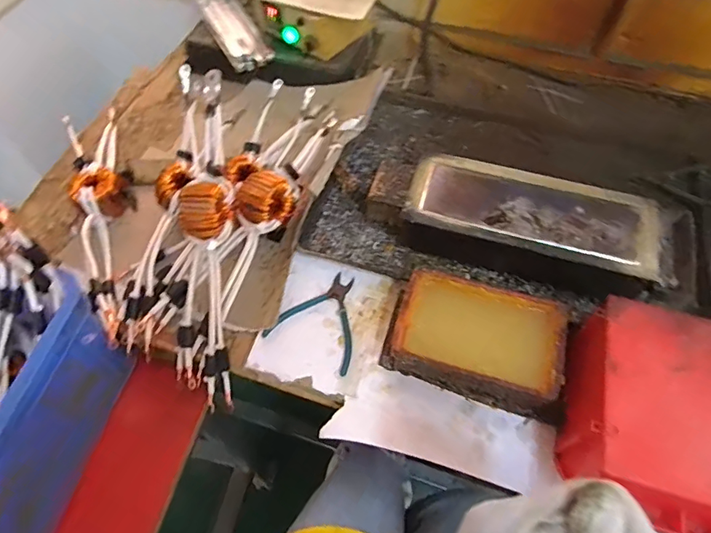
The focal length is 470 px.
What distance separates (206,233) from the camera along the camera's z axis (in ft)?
2.205

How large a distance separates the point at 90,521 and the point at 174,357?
0.737 ft

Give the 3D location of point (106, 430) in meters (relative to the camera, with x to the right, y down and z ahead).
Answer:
(-0.347, 0.228, 0.652)

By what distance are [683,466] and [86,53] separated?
1.600m

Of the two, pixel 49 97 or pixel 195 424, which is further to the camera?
pixel 49 97

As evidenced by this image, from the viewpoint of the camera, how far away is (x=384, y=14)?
1.016 metres

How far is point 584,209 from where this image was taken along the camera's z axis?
662mm

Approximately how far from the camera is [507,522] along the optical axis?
297 mm

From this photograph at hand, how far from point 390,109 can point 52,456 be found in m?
0.773

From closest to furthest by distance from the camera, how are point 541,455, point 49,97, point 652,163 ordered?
point 541,455, point 652,163, point 49,97

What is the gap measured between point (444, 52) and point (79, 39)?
100.6 cm

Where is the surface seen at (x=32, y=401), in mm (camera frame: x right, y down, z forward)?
(-361, 152, 525)

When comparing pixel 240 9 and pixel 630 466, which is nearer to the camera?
pixel 630 466

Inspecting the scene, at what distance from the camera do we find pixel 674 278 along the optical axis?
0.620 m

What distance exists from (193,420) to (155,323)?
0.489 feet

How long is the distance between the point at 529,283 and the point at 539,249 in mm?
88

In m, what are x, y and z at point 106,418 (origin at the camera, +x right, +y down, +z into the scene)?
(-0.349, 0.214, 0.655)

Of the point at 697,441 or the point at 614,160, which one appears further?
the point at 614,160

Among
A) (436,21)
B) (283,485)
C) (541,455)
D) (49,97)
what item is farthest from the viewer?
(49,97)

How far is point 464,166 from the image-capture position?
0.709m

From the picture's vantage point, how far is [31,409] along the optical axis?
0.528 m

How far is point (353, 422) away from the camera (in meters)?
0.582

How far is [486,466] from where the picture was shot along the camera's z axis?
1.825 ft
